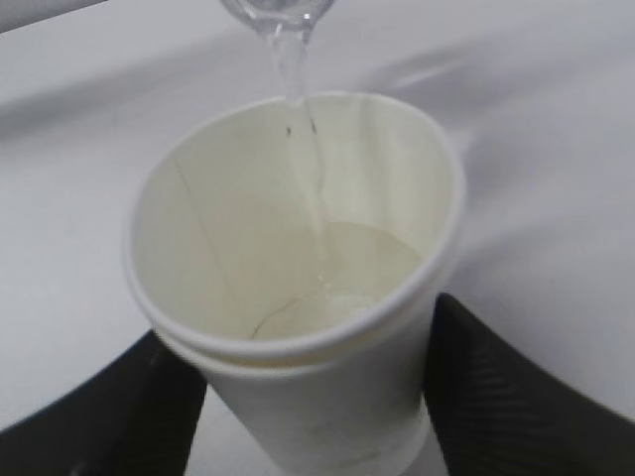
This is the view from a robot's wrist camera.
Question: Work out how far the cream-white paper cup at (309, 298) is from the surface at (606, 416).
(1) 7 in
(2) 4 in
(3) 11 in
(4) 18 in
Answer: 2

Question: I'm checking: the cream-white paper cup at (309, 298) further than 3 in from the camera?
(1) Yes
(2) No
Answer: 1

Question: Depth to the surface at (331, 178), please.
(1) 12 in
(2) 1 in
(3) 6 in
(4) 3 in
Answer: 3

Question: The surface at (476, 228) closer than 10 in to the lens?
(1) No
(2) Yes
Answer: 2

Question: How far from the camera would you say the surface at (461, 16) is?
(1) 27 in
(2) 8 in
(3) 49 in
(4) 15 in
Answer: 4

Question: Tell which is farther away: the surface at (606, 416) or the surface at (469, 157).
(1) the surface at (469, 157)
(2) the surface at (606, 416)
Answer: 1

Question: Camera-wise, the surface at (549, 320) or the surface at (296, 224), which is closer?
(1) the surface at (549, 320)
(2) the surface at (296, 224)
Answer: 2

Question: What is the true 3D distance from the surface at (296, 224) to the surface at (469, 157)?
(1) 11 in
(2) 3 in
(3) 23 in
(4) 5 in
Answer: 4

